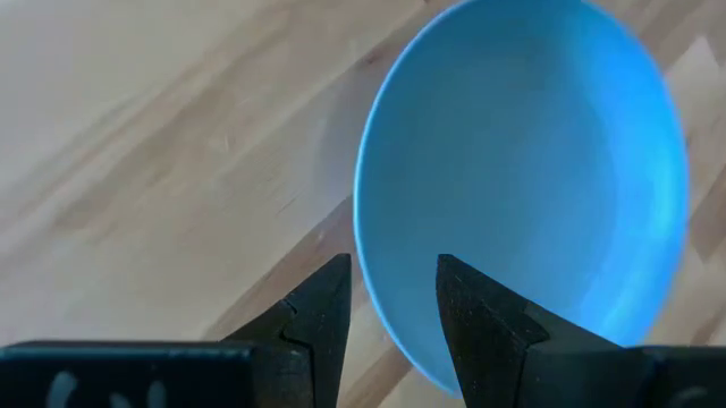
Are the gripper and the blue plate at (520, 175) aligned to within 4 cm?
Nope.
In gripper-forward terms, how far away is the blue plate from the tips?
9.9 cm.
